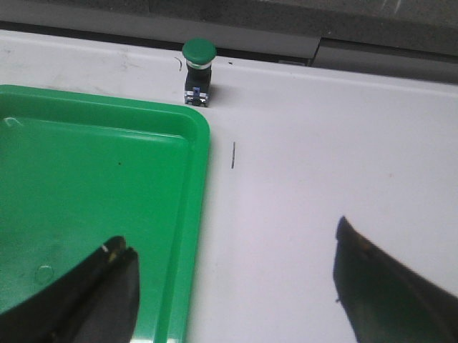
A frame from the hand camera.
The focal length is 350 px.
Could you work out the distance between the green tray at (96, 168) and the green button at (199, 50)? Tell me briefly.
Approximately 171 millimetres.
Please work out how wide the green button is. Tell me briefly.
36 millimetres
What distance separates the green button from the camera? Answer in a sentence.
It's roughly 392 millimetres from the lens.
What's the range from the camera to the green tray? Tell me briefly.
379 millimetres.
